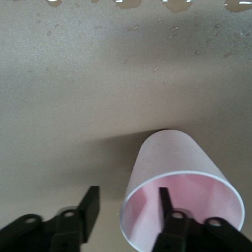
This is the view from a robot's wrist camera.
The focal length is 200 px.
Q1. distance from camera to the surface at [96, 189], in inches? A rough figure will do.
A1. 6

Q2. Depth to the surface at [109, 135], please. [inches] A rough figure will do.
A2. 8

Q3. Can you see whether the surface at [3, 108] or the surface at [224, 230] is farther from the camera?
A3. surface at [3, 108]

